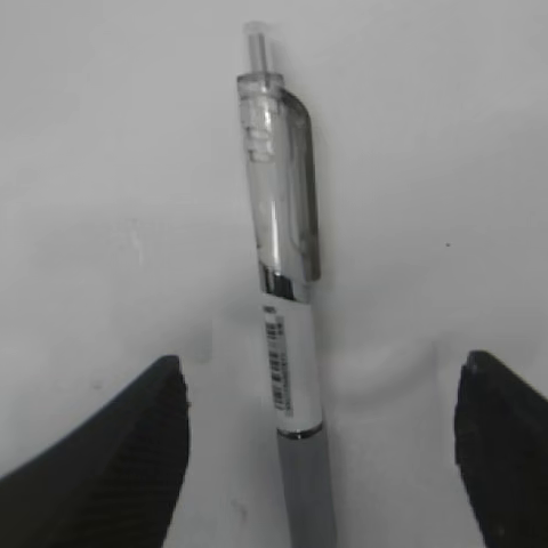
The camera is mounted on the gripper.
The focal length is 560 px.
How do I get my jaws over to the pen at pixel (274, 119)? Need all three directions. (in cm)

left 0.9, up 4.8 and forward 3.1

